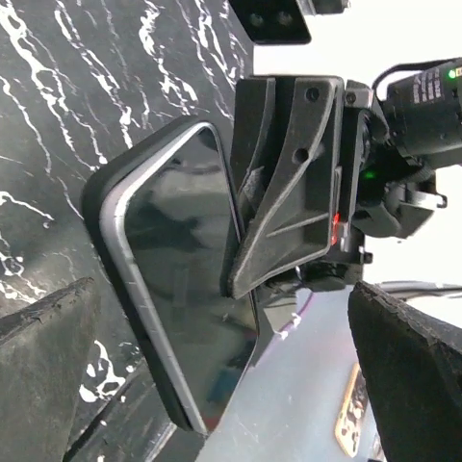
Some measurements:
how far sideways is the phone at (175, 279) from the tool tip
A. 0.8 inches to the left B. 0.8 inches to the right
A
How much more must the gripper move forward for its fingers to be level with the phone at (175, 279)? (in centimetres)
1.3 centimetres
